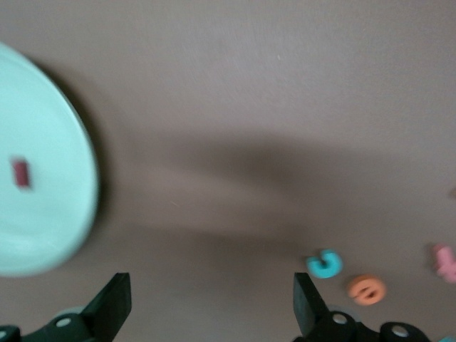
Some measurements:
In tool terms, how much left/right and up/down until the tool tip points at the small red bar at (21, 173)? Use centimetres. left: 17.6 / up: 5.6
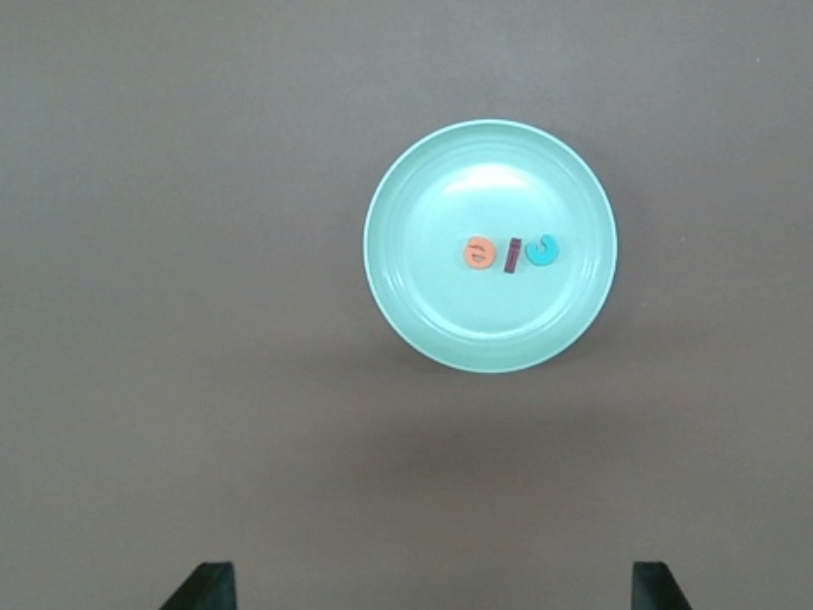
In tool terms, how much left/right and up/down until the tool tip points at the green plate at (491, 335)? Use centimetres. right: 2.0 / up: 1.8
